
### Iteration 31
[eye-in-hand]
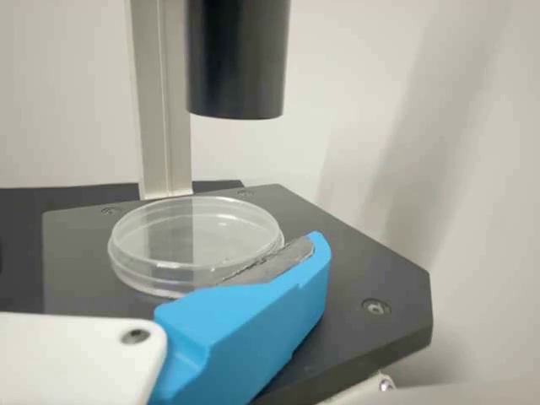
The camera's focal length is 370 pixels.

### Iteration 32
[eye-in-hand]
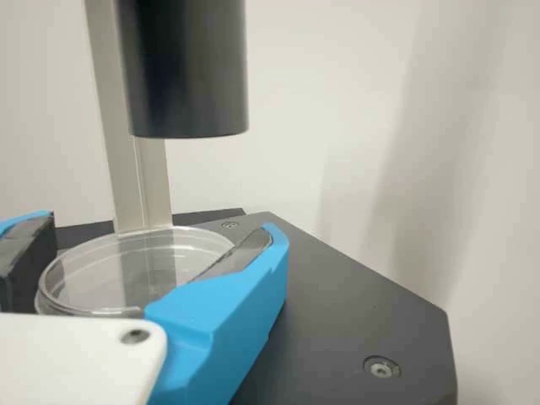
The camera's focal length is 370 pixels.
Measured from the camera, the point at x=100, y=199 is 0.68 m away.
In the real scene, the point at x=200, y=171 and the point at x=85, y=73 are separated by 0.29 m, point to point.
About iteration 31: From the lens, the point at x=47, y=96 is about 0.73 m away.
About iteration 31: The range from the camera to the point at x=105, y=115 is 0.77 m.
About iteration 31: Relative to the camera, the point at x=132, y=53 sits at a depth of 0.26 m.
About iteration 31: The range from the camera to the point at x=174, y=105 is 0.28 m.
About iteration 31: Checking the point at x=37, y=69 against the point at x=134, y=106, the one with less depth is the point at x=134, y=106.
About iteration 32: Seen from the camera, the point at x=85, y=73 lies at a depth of 0.70 m.
